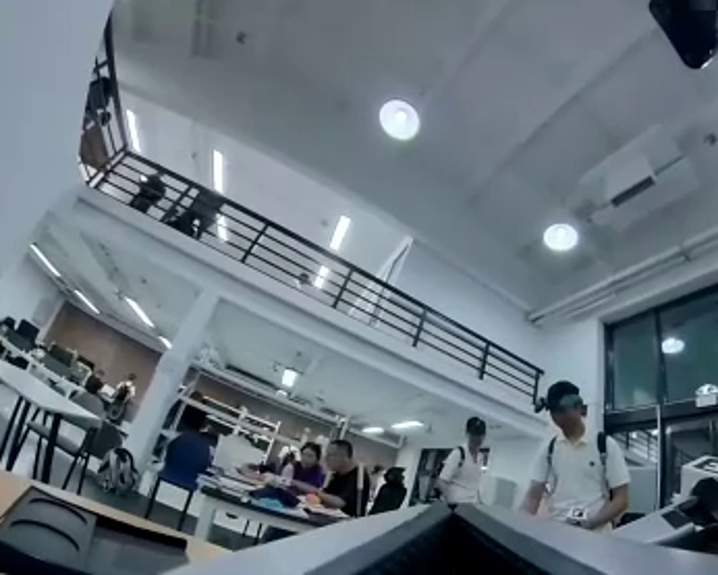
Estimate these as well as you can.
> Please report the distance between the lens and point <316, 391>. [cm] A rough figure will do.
464
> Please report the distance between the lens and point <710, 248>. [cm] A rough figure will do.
248
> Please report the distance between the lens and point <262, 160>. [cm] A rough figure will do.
472
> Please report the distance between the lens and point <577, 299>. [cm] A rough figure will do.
406
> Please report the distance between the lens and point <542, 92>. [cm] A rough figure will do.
305
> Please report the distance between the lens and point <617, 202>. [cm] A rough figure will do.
288
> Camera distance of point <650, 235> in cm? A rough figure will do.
326
